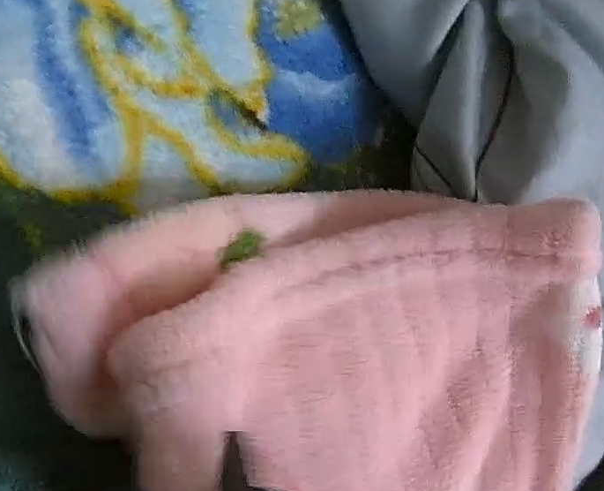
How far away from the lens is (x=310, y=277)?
5.05 inches

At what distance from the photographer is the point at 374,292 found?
140 millimetres

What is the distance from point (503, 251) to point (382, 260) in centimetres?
4.5

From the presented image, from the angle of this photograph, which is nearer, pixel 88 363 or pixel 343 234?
pixel 88 363

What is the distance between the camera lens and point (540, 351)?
16.9 centimetres

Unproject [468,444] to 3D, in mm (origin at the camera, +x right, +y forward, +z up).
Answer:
(55, 157, -59)

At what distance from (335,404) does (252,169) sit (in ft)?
0.227

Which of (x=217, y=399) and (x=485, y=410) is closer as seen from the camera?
(x=217, y=399)

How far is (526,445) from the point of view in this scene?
0.170 m

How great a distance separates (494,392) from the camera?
0.540 ft

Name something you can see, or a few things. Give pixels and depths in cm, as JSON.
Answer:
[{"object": "fleece", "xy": [353, 353], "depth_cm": 13.6}]

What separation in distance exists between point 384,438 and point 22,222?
4.20 inches

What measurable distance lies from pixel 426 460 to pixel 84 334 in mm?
104

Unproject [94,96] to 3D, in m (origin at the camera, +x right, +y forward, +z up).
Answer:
(-0.049, 0.122, 0.037)

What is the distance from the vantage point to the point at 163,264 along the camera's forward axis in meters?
0.112

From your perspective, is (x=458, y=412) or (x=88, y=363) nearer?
(x=88, y=363)

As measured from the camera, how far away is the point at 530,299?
0.166 m

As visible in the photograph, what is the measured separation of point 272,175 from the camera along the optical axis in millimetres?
161
